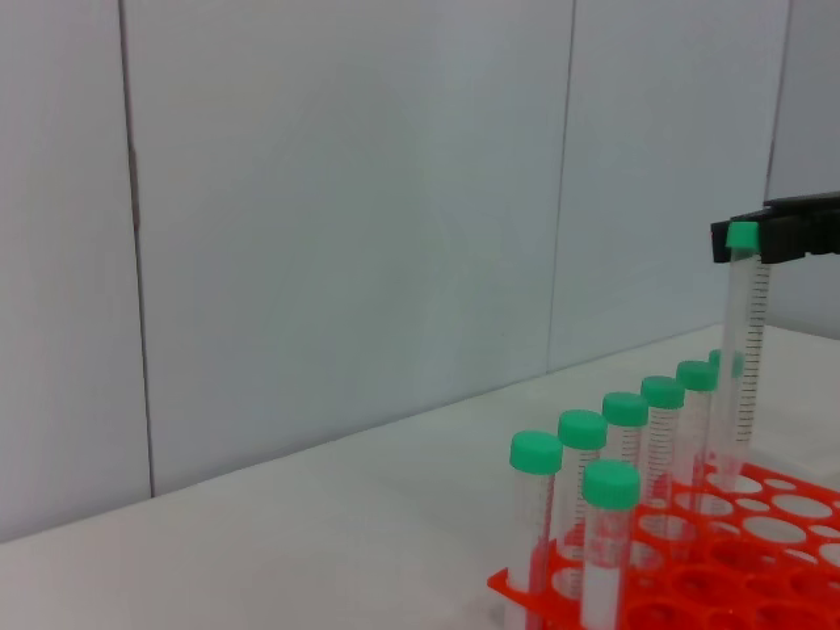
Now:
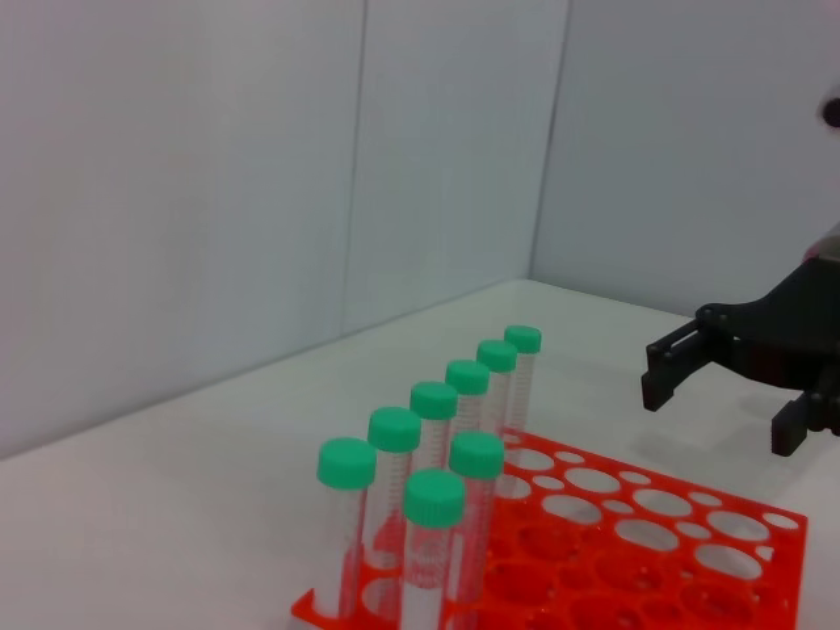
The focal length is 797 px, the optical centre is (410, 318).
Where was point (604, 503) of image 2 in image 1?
[811, 527]
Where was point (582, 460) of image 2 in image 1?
[793, 487]
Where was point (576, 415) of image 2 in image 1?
[803, 455]
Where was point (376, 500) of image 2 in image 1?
[565, 494]
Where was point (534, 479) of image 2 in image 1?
[738, 501]
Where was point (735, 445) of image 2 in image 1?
out of view
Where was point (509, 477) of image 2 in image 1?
[711, 496]
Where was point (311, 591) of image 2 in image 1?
[505, 569]
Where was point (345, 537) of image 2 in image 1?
[534, 519]
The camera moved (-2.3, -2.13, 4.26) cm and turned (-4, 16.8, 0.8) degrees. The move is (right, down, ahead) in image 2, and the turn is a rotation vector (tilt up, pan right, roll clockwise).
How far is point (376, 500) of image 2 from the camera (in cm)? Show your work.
Match in image 1: (565, 494)
Lens distortion: small
Corrected for the turn = (565, 494) rotated by (4, -16.8, -0.8) degrees = (331, 434)
Disparity in y = 434 - 500 = -66 px
Pixels from centre = 434 - 318 = 116 px
Depth = (focal length * move down - pixels from centre * move ahead) / disparity = (797 * (-2.13) - 116 * 4.26) / (-66) = (-1697.61 - 494.16) / (-66) = -2191.77 / (-66) = 33.2 cm
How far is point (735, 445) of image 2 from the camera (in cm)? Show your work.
Match in image 1: out of view, so can't triangulate
Depth: about 61.5 cm
